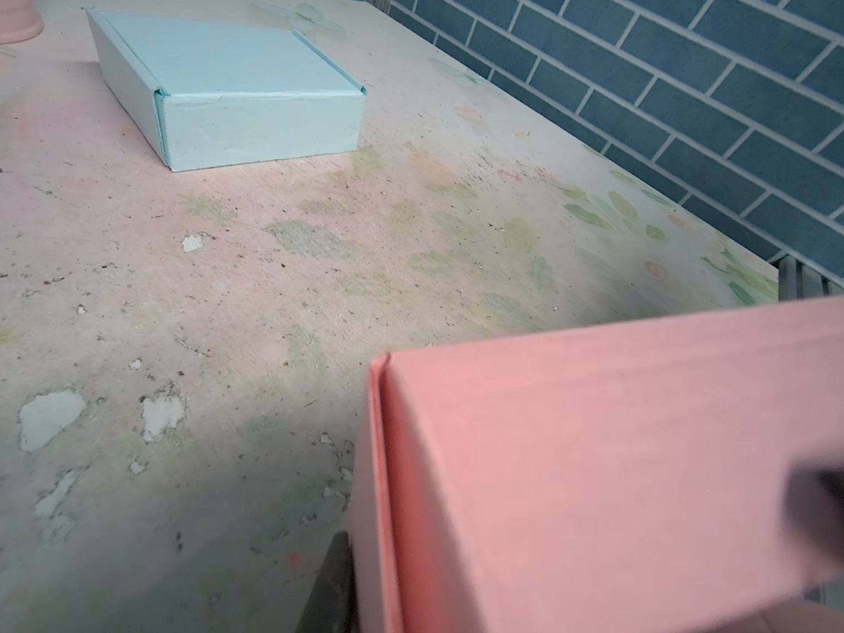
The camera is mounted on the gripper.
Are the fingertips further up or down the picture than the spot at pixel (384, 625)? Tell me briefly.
The fingertips are further up in the picture.

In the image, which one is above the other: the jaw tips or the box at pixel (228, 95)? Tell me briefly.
The box at pixel (228, 95) appears above the jaw tips in the image.

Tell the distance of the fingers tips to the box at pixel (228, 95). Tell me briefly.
Something like 24.0 centimetres.

